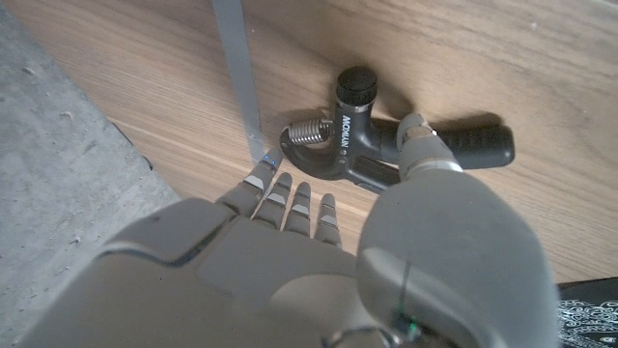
Prompt: I'd like the distance from the camera to the point at (291,92).
Response: 16.0 cm.

Prompt: How far is the point at (565,90) from where the picture was taken?
Response: 10.8 cm.

Prompt: Is the separation between the point at (70,108) and the camera under 40 cm? Answer yes or no.
Response: Yes.

Prompt: Estimate the real-world distance between the point at (150,18) and the point at (291,92).
Response: 10.4 cm.

Prompt: Straight-line distance, the point at (481,117) to the point at (565,90)?
Response: 3.4 cm.

Prompt: How far away from the viewer does the point at (150,18) sit?
Response: 14.6 cm.

